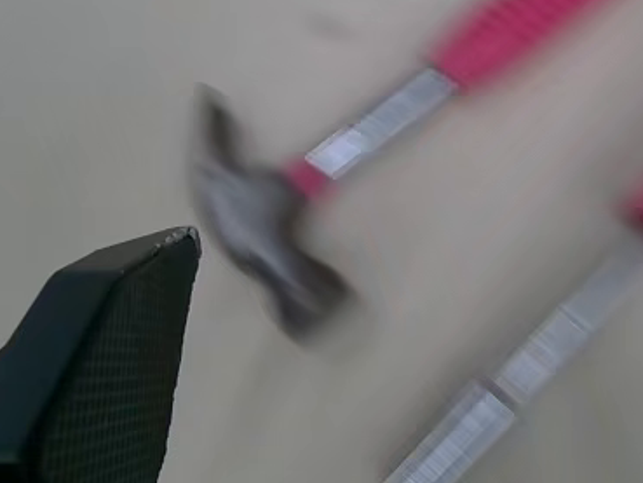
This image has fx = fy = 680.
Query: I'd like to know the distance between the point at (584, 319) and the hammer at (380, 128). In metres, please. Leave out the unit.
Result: 0.076
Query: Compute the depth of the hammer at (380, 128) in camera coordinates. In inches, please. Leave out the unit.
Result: 7.7
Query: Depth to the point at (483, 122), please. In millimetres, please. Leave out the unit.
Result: 194
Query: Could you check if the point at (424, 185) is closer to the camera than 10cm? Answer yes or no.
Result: No
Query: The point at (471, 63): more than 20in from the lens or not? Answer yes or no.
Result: No
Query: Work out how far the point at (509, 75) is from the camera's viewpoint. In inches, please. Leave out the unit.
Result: 7.6
